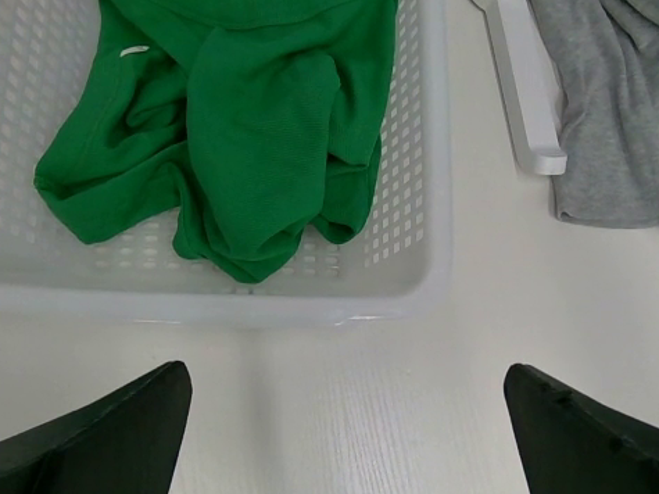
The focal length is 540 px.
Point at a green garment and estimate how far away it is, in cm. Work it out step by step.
Location: (232, 108)
Edge pixels: (83, 93), (378, 133)
Size in the image = sqrt((378 - 83)^2 + (133 - 93)^2) = 298 px
Actual size: about 19.1 cm
Distance = focal length * actual size / size in the image = 540 * 19.1 / 298 = 34.6 cm
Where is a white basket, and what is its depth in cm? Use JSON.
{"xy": [25, 21], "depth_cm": 31.5}
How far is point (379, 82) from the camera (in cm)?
34.7
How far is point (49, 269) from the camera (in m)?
0.33
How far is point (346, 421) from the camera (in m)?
0.38
